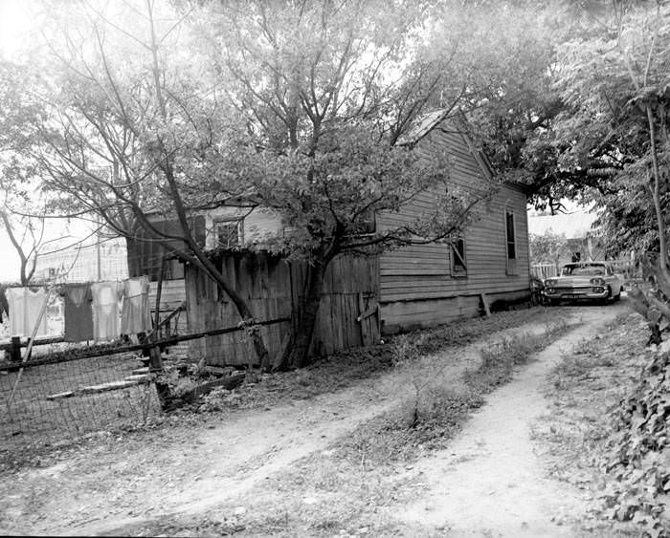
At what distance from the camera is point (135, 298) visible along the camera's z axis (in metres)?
10.2

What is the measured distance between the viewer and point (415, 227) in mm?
9625

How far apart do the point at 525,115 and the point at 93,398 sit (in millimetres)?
22750

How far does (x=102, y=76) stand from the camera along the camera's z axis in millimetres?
7973

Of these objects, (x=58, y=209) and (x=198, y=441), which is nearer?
(x=198, y=441)

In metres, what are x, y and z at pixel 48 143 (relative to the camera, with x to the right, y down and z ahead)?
(-5.18, -2.26, 9.63)

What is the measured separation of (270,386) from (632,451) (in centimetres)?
543

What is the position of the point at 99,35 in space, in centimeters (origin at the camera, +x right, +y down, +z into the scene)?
(-333, -329, 752)

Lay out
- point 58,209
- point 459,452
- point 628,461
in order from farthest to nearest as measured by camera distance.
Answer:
point 58,209 > point 459,452 > point 628,461

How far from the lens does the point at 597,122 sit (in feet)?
26.7

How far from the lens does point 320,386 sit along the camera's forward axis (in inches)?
325

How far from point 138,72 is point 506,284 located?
15082mm

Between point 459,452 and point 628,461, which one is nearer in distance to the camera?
point 628,461

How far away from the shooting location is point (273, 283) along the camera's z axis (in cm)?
1025

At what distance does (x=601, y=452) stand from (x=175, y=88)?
7435mm

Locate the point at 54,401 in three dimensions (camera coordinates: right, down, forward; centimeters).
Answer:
(-464, 220, 880)

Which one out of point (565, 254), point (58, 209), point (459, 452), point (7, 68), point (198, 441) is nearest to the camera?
point (459, 452)

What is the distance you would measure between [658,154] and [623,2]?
7.55 feet

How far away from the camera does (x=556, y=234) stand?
39219 millimetres

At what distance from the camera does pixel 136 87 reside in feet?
28.0

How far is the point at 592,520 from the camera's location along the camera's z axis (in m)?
3.21

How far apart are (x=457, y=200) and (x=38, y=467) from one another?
738 cm

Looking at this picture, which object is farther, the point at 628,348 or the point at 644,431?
the point at 628,348
